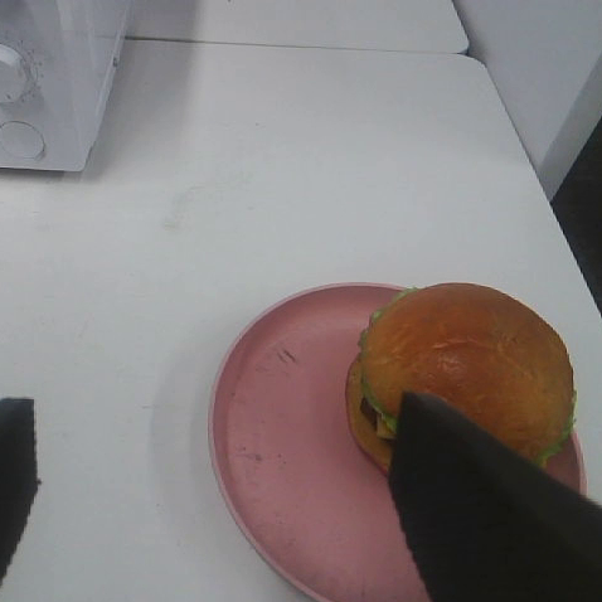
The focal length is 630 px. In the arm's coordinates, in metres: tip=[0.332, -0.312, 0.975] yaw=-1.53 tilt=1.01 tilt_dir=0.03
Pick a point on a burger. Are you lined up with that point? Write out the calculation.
Burger: pixel (466, 357)
Spot straight below the gripper: below the picture
Offset right in the picture ≈ 0.120 m
Offset up in the picture ≈ 0.095 m
Picture right, in the arm's axes = (cos(yaw), sin(yaw)) = (cos(-1.53), sin(-1.53)) = (0.041, -0.999)
Picture up, in the arm's axes = (-sin(yaw), cos(yaw)) = (0.999, 0.041)
Move = offset right × picture right + offset up × picture up = 0.120 × (0.041, -0.999) + 0.095 × (0.999, 0.041) = (0.100, -0.116) m
Target = tip + move = (0.332, -0.312) + (0.100, -0.116) = (0.432, -0.428) m
Length of the move = √(0.100² + (-0.116)²) = 0.153 m
Lined up (within 0.02 m)? 0.153 ≥ 0.02, so no
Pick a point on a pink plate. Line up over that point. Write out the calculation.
Pink plate: pixel (285, 441)
Spot straight below the gripper: below the picture
Offset right in the picture ≈ 0.052 m
Offset up in the picture ≈ 0.099 m
Picture right, in the arm's axes = (cos(yaw), sin(yaw)) = (cos(-1.53), sin(-1.53)) = (0.041, -0.999)
Picture up, in the arm's axes = (-sin(yaw), cos(yaw)) = (0.999, 0.041)
Move = offset right × picture right + offset up × picture up = 0.052 × (0.041, -0.999) + 0.099 × (0.999, 0.041) = (0.101, -0.048) m
Target = tip + move = (0.332, -0.312) + (0.101, -0.048) = (0.433, -0.360) m
Length of the move = √(0.101² + (-0.048)²) = 0.112 m
Lined up to begin with (within 0.02 m)? 0.112 ≥ 0.02, so no
